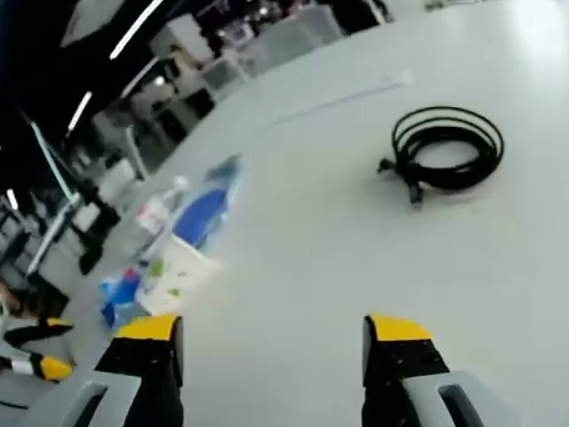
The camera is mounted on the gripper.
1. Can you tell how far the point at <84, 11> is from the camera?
5.6 ft
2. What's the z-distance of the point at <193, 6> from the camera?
8.7 ft
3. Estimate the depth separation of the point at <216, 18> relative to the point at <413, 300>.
8.4 ft
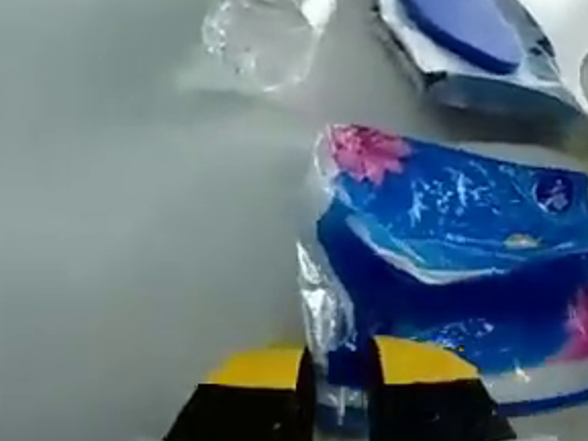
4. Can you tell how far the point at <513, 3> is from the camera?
0.8 ft
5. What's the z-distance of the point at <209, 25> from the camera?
0.6 ft
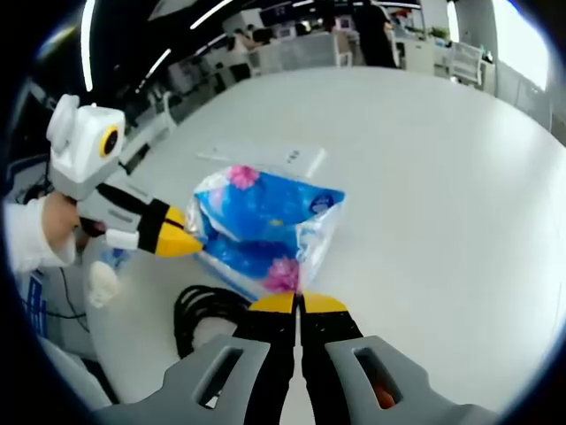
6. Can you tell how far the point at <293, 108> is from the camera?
1.3 ft
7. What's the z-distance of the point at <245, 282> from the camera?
0.5 ft
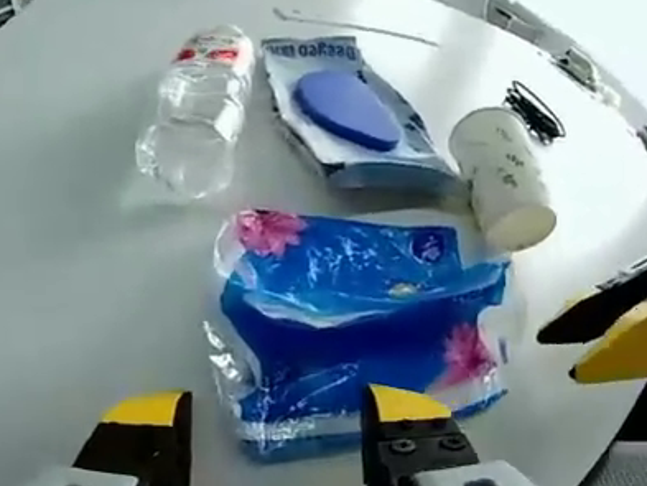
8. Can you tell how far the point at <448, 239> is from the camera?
0.6 ft
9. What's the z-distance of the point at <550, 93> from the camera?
2.1 ft
